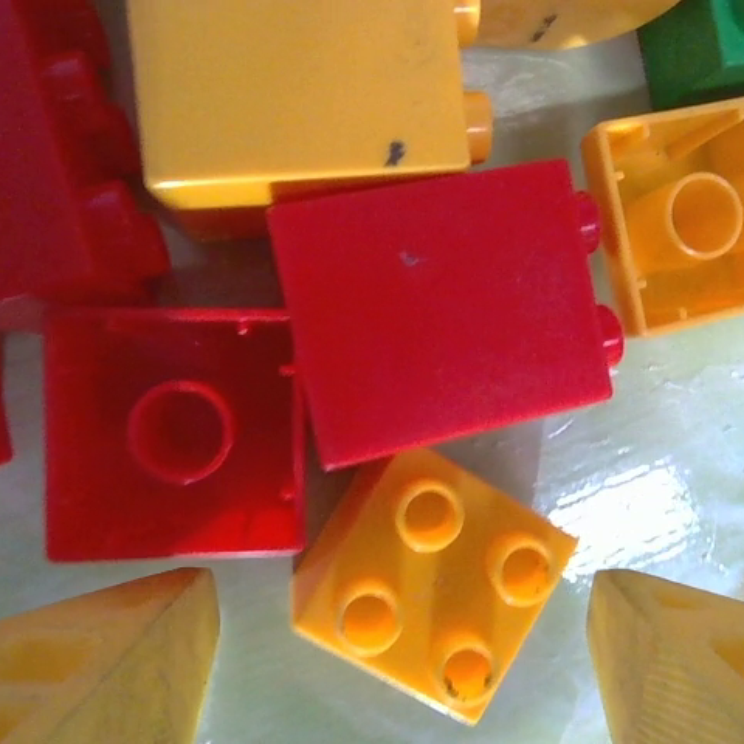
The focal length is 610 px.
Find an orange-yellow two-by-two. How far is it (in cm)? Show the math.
Pixel: (427, 583)
Edge pixels: (369, 672), (479, 479)
Span in pixels = sqrt((479 - 369)**2 + (672 - 479)**2) = 222 px
True span ~ 3.1 cm
Distance from the camera = focal length * true span / span in pixels = 610 * 3.1 / 222 = 8.5 cm
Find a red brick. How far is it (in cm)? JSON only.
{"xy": [172, 434], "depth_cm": 7.9}
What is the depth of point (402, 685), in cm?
8.5
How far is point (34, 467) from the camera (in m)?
0.096
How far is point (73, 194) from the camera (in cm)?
6.7
